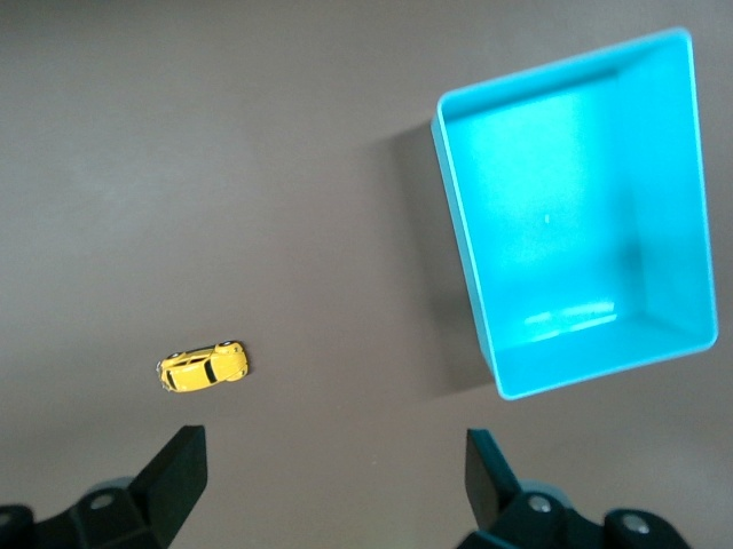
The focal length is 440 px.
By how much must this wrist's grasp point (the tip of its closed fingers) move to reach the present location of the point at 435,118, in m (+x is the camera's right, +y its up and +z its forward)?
(0.076, 0.216, 0.272)

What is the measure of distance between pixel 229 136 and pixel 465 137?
10.70 inches

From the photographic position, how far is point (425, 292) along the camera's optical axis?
1.818 feet

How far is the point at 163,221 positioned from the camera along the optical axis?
0.52m

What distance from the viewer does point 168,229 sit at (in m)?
0.53

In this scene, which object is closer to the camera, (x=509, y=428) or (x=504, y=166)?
(x=504, y=166)

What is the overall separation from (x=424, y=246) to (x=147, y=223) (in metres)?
0.33

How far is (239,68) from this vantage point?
0.49 m

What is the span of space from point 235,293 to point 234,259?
4.3 cm

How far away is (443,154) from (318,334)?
26.6 cm

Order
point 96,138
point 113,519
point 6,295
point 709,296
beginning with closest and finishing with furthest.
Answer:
1. point 113,519
2. point 709,296
3. point 96,138
4. point 6,295

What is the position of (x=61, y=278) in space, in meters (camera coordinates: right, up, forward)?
(-0.375, -0.003, 0.535)

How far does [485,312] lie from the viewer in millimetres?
457

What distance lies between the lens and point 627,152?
52.4cm

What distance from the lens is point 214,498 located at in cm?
61.1

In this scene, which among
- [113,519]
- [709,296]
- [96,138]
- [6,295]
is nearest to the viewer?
[113,519]

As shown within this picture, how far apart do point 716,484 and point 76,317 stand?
2.959 ft

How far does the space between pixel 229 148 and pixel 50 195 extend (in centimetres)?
21.8

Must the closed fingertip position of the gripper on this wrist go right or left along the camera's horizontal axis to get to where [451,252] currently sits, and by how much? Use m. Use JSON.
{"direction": "right", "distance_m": 0.112}

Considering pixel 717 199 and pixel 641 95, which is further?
pixel 717 199

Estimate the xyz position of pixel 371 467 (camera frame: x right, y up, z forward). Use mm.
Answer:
(3, -263, 608)

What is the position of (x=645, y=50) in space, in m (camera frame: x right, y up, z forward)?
(0.275, 0.225, 0.437)

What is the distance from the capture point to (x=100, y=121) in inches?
19.55

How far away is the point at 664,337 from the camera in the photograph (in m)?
0.50

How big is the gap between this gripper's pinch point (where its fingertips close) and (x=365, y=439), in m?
0.46

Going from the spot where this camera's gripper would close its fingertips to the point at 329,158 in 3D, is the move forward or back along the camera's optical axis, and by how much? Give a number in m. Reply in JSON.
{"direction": "forward", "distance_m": 0.351}

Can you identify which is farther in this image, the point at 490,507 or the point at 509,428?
the point at 509,428
